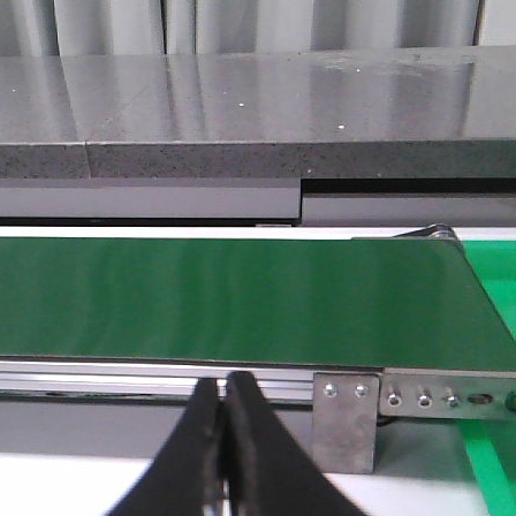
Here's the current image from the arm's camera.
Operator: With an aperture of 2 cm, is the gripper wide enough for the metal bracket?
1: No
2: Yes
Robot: 1: No
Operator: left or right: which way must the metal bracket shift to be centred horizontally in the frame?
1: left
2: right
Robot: 1: left
